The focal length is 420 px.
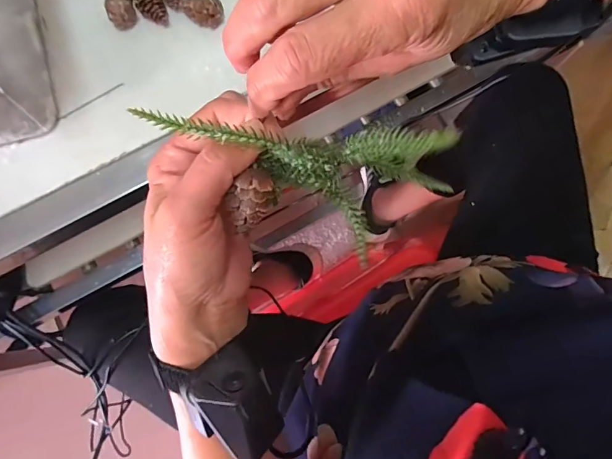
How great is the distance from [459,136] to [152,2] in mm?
416

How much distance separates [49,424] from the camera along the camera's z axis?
107.4 cm

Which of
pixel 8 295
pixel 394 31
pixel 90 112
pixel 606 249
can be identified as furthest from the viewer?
pixel 606 249

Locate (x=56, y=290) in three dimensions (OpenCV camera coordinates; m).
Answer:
(-0.320, 0.078, 0.525)

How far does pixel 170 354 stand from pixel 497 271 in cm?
24.4

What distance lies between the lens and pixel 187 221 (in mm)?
187

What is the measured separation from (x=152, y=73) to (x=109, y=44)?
0.150 ft

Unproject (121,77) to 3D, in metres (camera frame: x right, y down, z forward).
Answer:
(-0.154, -0.127, 0.338)

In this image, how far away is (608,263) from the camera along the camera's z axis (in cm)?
116.4

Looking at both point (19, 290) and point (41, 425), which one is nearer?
point (19, 290)

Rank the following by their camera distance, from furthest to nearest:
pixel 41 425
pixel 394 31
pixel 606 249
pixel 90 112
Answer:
pixel 606 249
pixel 41 425
pixel 90 112
pixel 394 31

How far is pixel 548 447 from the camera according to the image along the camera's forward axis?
0.623ft

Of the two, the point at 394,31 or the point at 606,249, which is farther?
the point at 606,249

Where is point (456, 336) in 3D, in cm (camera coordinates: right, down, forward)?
(9.9, 7.0, 28.8)

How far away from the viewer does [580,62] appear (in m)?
0.857

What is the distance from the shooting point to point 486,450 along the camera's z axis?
0.206 meters

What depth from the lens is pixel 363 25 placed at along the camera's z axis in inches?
5.57

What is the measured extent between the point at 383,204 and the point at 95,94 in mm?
651

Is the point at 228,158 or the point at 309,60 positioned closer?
the point at 309,60

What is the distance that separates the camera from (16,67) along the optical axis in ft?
0.996

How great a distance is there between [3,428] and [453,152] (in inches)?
48.45

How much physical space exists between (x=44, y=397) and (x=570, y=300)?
123.4 centimetres

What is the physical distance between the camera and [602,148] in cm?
70.0
